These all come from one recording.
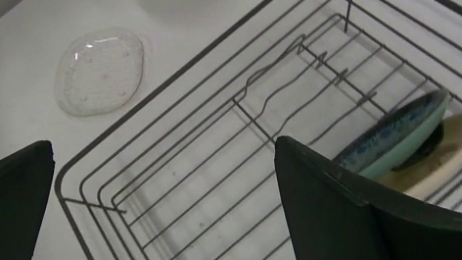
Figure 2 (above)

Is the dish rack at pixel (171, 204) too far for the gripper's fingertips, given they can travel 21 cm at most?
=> yes
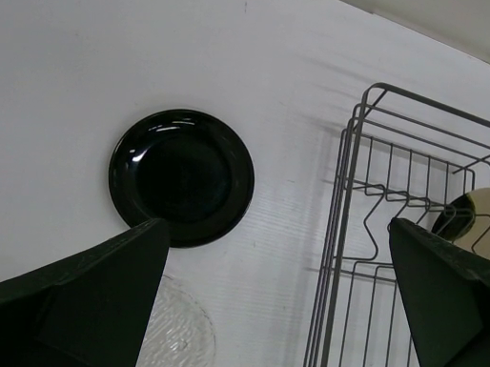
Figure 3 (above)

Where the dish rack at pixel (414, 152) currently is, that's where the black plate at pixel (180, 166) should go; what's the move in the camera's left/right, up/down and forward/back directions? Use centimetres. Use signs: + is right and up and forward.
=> (29.2, 2.6, 11.3)
